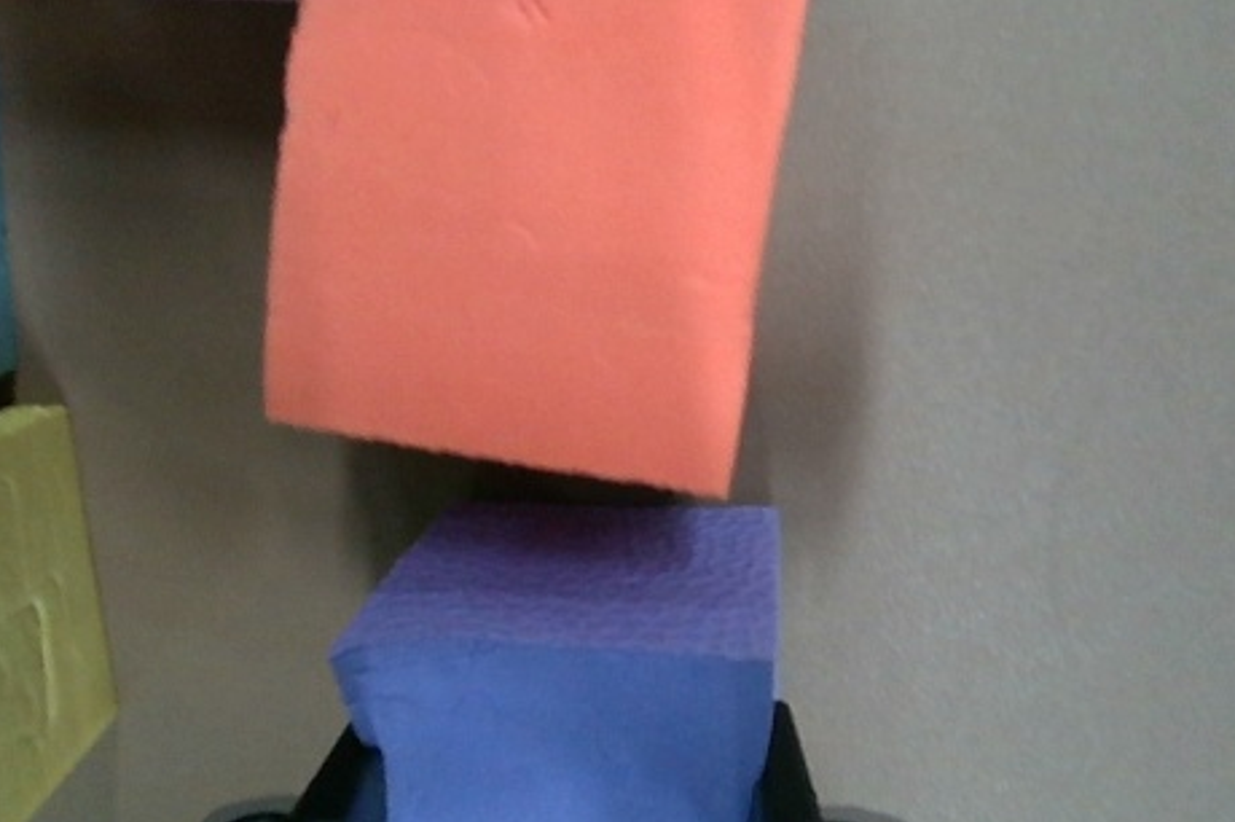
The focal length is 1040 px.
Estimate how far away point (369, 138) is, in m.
0.12
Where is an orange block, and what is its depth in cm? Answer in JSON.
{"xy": [540, 111], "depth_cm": 11.6}
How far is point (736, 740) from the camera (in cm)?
13.2
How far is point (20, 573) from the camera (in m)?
0.17
